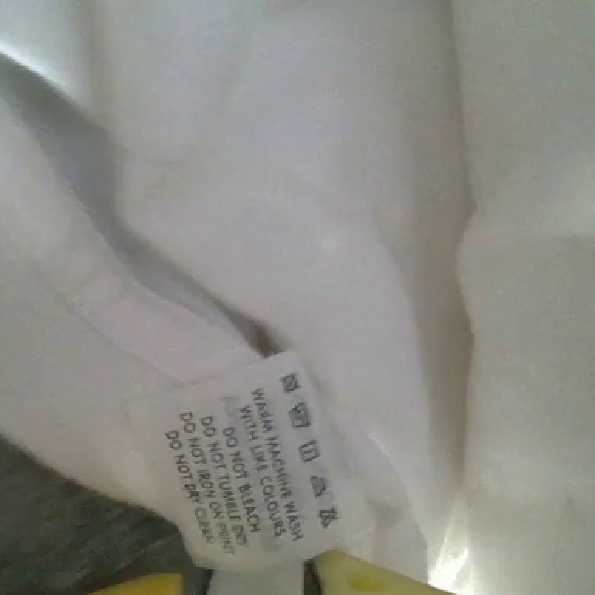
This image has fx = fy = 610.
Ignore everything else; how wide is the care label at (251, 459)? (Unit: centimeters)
2.6 centimeters
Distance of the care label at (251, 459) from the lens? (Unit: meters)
0.094 meters
